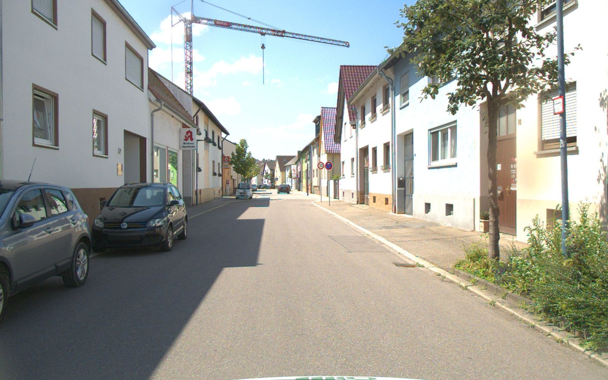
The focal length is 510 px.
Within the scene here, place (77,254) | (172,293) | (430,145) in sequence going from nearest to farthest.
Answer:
(172,293), (77,254), (430,145)

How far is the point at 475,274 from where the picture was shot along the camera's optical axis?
26.4 ft

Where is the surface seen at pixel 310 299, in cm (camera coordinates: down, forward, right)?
(144, 687, 2)

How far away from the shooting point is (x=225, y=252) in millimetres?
11422

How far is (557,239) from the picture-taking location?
20.8ft

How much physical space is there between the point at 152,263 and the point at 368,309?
5.59m

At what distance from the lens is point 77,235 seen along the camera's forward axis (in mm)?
7807

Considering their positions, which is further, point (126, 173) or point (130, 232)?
point (126, 173)

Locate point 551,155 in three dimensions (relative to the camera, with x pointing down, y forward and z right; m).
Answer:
(-0.66, 11.03, 5.23)

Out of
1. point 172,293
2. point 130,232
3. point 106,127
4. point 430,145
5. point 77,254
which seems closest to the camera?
point 172,293

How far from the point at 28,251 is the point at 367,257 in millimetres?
6620

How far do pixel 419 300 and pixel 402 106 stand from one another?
17033 mm

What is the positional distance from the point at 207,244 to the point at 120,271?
12.8 ft

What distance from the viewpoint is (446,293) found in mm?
7321

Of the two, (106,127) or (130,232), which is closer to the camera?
(130,232)

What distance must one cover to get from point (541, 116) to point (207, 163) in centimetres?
3544

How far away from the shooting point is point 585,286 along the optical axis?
5.20 meters

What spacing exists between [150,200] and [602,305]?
40.4ft

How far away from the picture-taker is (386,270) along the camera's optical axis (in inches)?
362

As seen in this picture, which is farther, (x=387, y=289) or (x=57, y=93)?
(x=57, y=93)

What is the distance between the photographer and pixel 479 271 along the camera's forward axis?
8.33m

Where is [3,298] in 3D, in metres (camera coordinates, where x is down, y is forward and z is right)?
(1.18, 5.70, -3.41)

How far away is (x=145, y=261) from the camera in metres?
10.6
